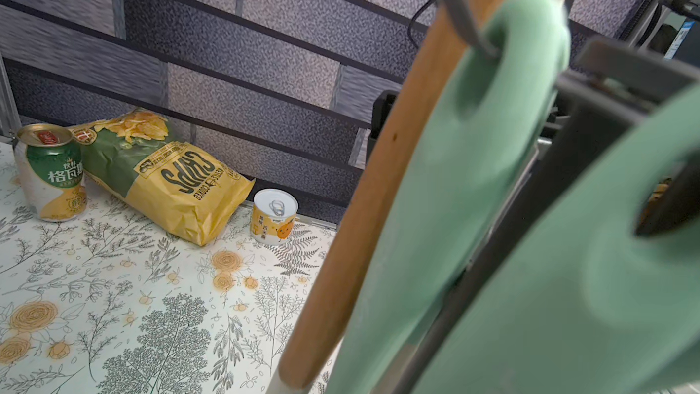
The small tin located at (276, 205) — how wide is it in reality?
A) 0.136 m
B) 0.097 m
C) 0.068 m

C

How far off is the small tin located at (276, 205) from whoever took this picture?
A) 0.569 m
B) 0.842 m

A

